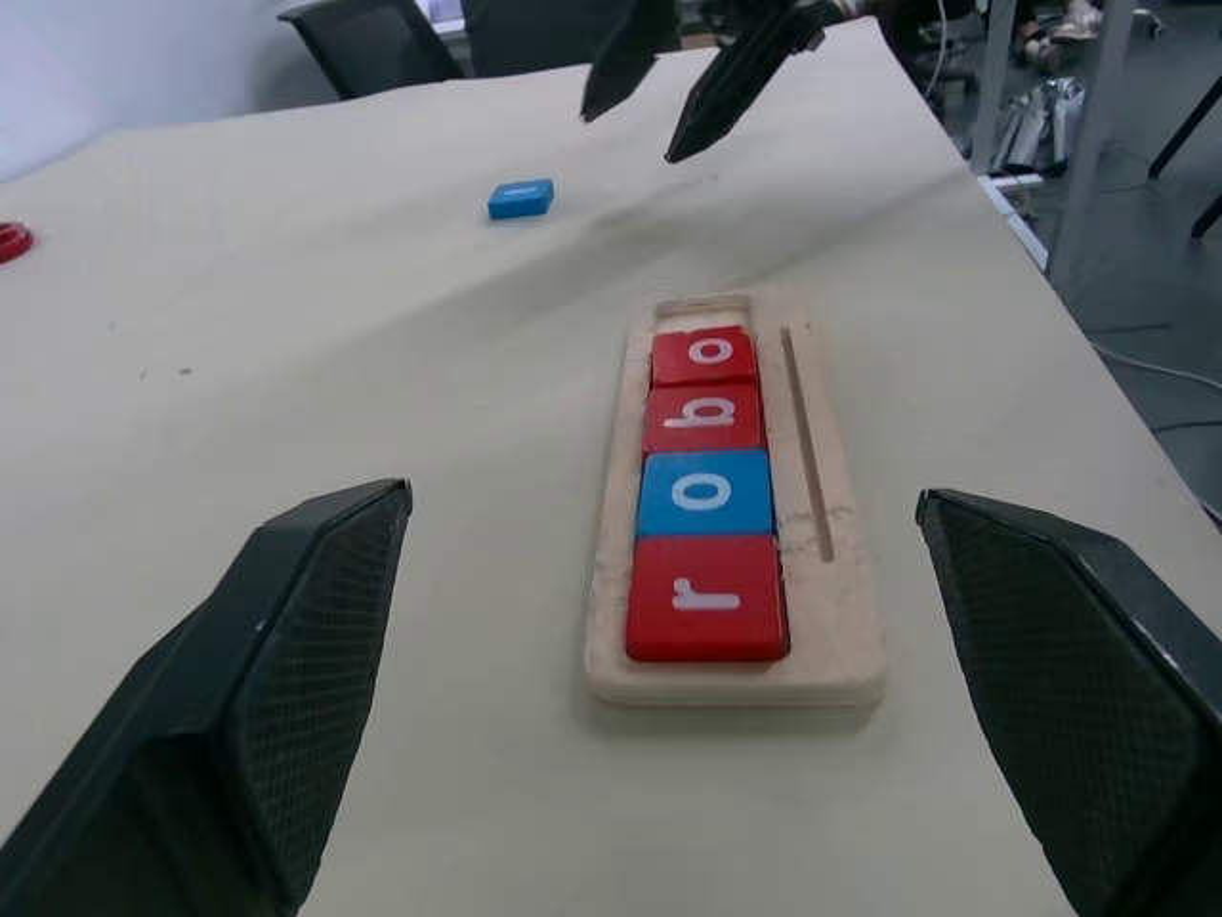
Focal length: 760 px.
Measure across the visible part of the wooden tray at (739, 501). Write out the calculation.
True span ~ 6.6 cm
Opposite edges: (604, 500), (854, 503)
Apparent span = sqrt((854 - 604)**2 + (503 - 500)**2) = 250 px
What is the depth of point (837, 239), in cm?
33.4
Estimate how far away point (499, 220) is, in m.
0.414
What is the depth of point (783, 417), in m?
0.227
